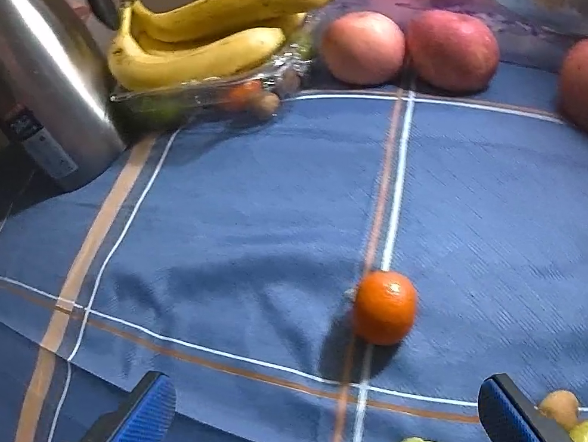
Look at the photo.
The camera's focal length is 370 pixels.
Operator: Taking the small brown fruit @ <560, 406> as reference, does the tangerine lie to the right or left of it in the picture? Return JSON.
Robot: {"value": "left"}
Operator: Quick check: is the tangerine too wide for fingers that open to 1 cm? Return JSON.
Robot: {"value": true}
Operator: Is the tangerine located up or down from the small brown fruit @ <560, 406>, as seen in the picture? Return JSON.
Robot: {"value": "up"}
